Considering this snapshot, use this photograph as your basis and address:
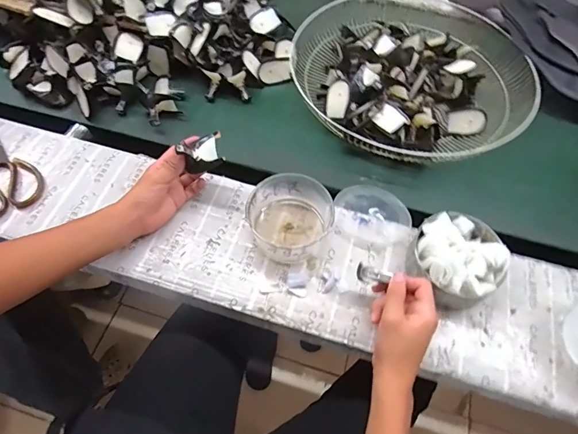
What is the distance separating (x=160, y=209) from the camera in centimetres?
56.2

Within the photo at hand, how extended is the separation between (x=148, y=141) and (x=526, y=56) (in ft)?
2.352

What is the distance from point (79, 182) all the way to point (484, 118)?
2.291 feet

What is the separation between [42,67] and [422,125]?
693 mm

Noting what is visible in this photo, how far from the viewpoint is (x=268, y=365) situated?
127.0 centimetres

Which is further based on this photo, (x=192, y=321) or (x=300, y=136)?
(x=192, y=321)

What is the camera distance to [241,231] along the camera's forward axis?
0.587 meters

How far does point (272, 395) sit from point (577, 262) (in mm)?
989

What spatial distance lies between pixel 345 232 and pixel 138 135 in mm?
414

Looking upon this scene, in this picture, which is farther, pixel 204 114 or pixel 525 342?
pixel 204 114

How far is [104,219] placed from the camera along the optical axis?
0.521m

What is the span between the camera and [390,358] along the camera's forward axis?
44.5 centimetres

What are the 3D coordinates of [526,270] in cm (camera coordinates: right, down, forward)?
(34.3, 7.8, 56.8)

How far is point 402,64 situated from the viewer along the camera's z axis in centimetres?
69.5

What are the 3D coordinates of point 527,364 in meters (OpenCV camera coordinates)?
(0.301, 0.186, 0.496)

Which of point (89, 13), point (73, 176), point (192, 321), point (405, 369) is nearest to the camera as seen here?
point (405, 369)

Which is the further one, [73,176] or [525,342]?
[73,176]

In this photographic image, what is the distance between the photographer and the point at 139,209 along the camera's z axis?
1.769 feet

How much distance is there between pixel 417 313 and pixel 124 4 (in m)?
0.694

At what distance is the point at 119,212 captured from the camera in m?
0.530

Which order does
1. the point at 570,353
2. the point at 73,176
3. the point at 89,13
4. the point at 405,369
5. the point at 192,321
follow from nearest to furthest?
the point at 405,369 → the point at 570,353 → the point at 73,176 → the point at 89,13 → the point at 192,321

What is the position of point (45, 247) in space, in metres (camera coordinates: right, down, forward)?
(-0.292, 0.036, 0.469)

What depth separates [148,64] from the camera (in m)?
0.749
